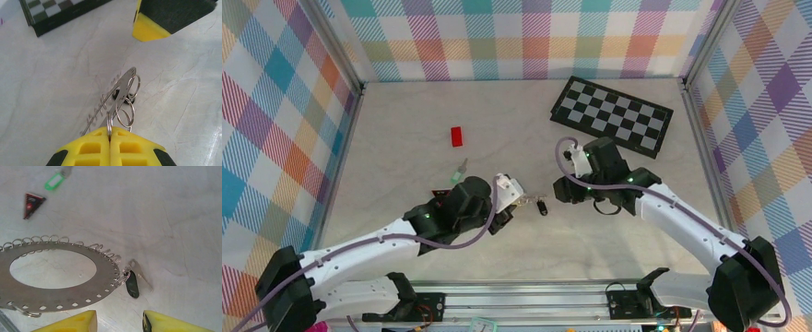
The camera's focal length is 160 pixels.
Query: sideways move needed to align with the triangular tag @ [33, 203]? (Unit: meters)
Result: 0.188 meters left
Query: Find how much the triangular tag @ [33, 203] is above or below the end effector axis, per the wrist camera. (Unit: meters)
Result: 0.032 meters up
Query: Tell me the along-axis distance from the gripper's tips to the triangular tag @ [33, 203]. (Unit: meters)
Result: approximately 0.294 meters
